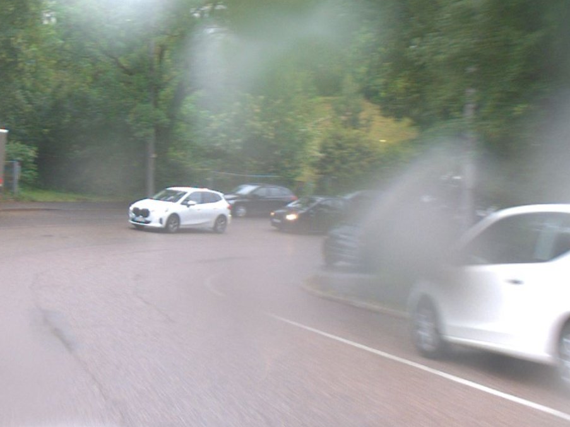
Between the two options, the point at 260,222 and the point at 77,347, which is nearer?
the point at 77,347

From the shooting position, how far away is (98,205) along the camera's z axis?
1698 inches

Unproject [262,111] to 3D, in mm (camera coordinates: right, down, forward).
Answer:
(-1205, -5189, 54656)

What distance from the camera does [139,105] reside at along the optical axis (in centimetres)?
4322

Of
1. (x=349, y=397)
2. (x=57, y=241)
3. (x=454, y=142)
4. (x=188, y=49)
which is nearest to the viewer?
(x=349, y=397)

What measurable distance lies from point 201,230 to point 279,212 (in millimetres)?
6102

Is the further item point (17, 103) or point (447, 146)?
point (17, 103)

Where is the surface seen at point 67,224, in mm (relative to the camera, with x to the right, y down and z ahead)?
(-7379, 362, 34167)

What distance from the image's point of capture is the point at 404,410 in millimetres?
7382

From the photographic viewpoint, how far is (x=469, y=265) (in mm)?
9676

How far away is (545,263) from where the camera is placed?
28.3ft

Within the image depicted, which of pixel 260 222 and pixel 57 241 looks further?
pixel 260 222

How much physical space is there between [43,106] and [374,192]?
1710cm

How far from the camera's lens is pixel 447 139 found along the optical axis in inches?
757

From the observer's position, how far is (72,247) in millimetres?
25993

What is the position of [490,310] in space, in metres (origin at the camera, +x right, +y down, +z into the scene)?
(1.81, 0.82, 9.36)

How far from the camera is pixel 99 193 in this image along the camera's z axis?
4794 cm

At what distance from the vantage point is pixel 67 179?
166 feet

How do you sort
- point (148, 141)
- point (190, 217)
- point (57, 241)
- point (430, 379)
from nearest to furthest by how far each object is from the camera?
point (430, 379) < point (57, 241) < point (190, 217) < point (148, 141)

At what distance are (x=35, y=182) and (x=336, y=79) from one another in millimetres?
30652

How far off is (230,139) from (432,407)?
160ft

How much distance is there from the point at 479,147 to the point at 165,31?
88.4 feet

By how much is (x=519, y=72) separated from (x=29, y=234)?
15853 millimetres
